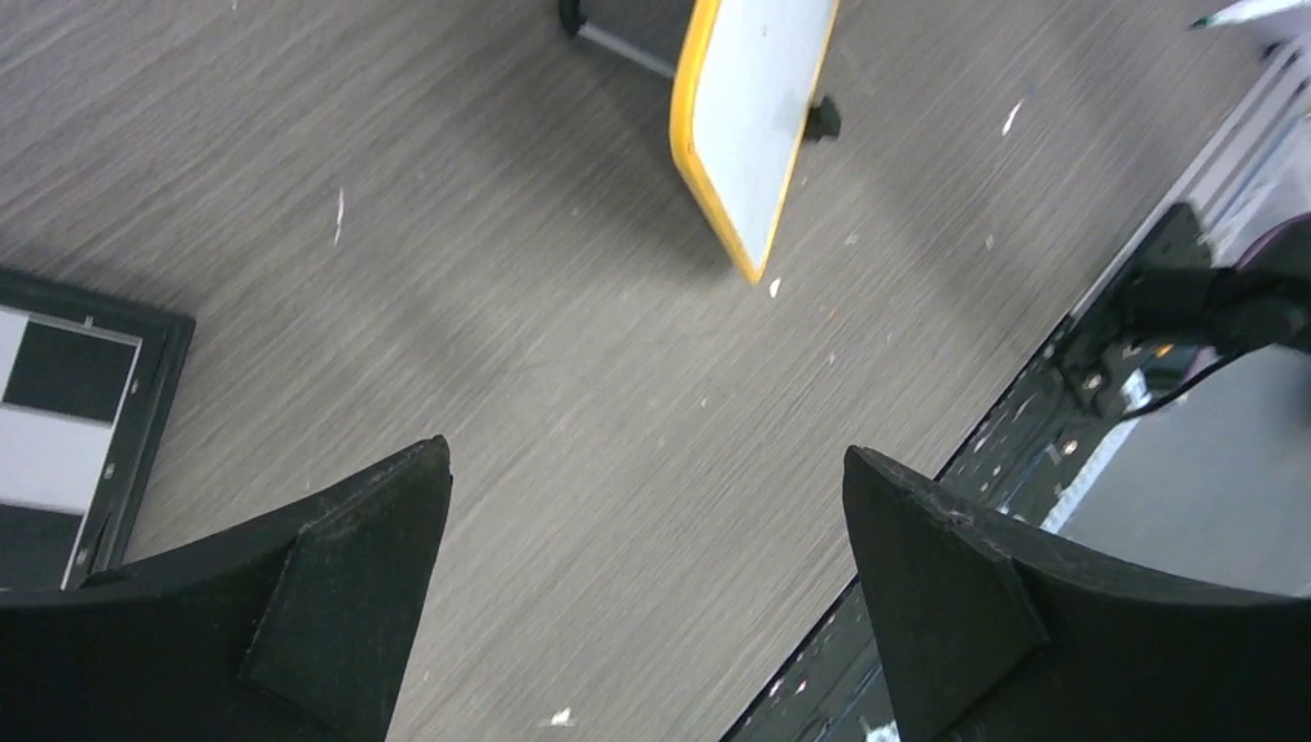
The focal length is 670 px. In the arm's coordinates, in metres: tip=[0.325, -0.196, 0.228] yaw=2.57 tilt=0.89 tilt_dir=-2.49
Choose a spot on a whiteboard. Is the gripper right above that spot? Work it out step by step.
Whiteboard: pixel (758, 39)
Spot straight below the gripper: (488, 390)
Gap right in the image ≈ 0.068 m
Gap up in the image ≈ 0.128 m
Image right, in the arm's axes = (cos(yaw), sin(yaw)) = (cos(2.57), sin(2.57)) = (-0.841, 0.541)
Image up, in the arm's axes = (-sin(yaw), cos(yaw)) = (-0.541, -0.841)
Move = gap right · image right + gap up · image up = 0.068 · (-0.841, 0.541) + 0.128 · (-0.541, -0.841) = (-0.126, -0.071) m
New position = tip + move = (0.325, -0.196) + (-0.126, -0.071) = (0.199, -0.267) m
Length of the move = √((-0.126)² + (-0.071)²) = 0.145 m
Lined up (within 0.02 m)? 0.145 ≥ 0.02, so no
